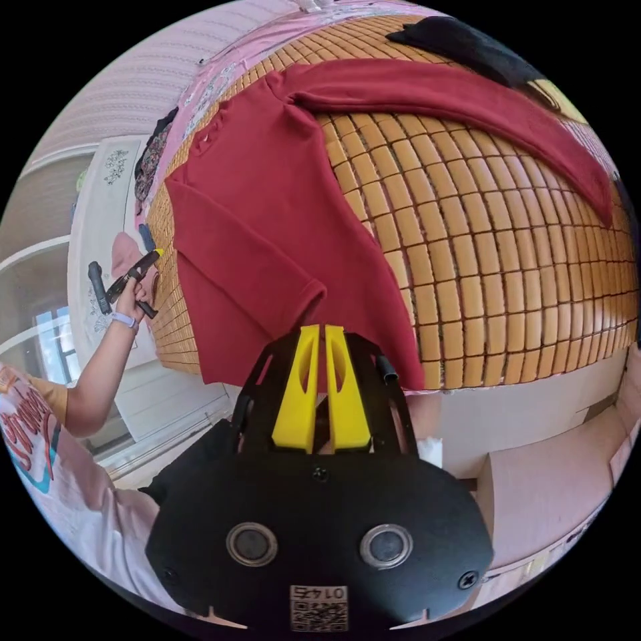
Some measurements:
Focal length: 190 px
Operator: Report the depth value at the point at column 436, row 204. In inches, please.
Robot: Approximately 5.5 inches.
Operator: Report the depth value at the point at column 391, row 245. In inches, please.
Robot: Approximately 6.8 inches.
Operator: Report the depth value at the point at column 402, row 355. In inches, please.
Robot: Approximately 6.9 inches.
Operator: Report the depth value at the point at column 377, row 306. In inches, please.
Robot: Approximately 7.0 inches.
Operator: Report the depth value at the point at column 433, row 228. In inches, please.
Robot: Approximately 5.8 inches.
